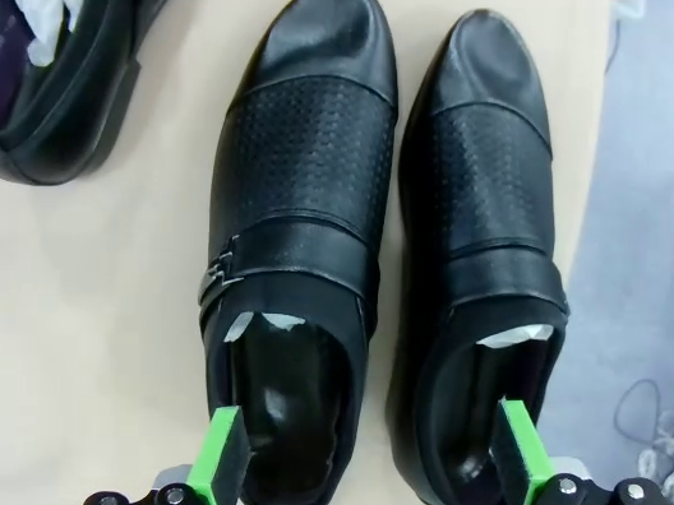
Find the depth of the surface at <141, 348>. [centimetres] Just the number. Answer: 26.0
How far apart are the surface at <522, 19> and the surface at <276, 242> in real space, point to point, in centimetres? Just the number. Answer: 21.5
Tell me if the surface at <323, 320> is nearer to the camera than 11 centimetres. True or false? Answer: False
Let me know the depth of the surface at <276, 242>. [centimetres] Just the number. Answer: 17.3
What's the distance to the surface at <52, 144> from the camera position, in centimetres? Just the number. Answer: 17.4
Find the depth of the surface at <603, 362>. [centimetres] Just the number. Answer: 132.1
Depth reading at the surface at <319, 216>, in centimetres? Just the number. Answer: 18.0
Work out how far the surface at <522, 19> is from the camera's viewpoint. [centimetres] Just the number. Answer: 25.1
